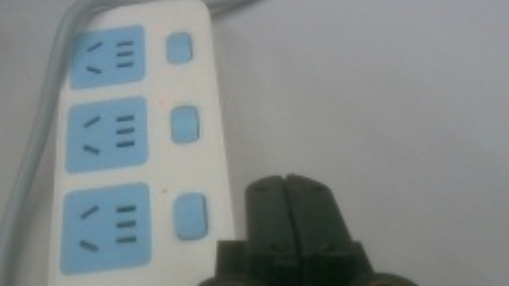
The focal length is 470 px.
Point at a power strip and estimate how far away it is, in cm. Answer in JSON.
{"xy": [141, 215], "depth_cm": 18.1}
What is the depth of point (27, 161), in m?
0.217
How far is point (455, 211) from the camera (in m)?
0.206
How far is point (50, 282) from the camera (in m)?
0.173
